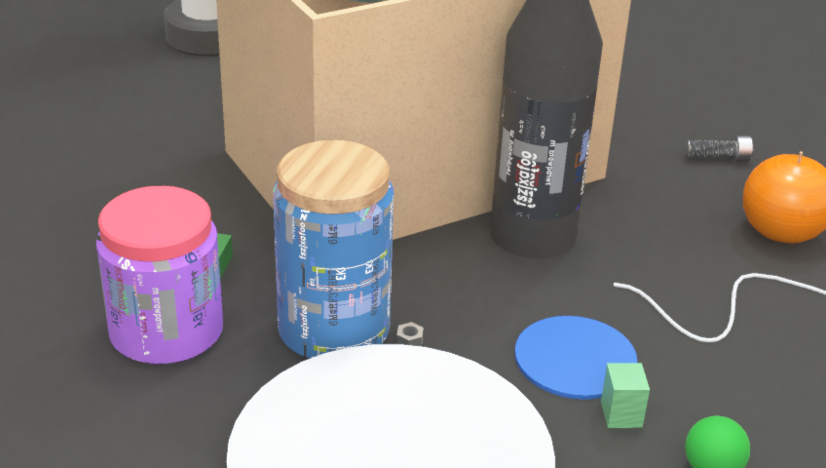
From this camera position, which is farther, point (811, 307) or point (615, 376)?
point (811, 307)

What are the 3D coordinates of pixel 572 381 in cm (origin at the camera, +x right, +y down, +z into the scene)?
(11.8, 10.9, 90.2)

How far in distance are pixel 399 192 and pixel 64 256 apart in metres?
0.284

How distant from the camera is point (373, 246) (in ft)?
2.833

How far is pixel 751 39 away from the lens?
140.6cm

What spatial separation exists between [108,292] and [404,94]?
0.917 feet

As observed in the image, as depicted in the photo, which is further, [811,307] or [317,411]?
[811,307]

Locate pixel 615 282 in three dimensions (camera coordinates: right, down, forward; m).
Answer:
(0.168, 0.040, 1.012)

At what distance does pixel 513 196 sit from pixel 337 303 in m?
0.207

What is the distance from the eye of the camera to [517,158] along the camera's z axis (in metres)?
0.988

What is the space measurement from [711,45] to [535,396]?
0.649 metres

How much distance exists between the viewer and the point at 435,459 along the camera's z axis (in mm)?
831

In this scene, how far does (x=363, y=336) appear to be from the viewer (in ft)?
2.968

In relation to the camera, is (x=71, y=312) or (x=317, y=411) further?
(x=71, y=312)

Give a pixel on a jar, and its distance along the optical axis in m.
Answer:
[160,274], 0.855 m

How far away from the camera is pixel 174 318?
0.880m

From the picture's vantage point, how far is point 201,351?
0.911 metres

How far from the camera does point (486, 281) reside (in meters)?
1.007
